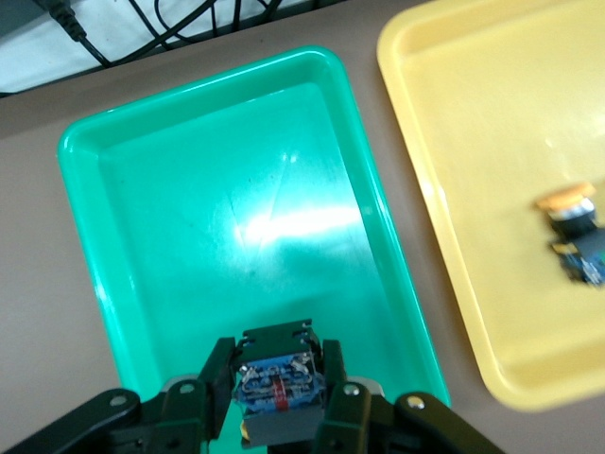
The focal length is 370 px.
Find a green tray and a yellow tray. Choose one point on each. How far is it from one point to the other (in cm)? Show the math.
Green tray: at (225, 193), depth: about 32.3 cm
Yellow tray: at (494, 80), depth: about 31.6 cm
Gap across the image: about 25.5 cm
Depth gap = 32.3 - 31.6 = 0.7 cm
Total distance = sqrt(gap across the image^2 + depth gap^2) = sqrt(25.5^2 + 0.7^2) = 25.5 cm
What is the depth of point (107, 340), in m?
0.32
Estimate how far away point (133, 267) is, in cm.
32.4
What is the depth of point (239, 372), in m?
0.14
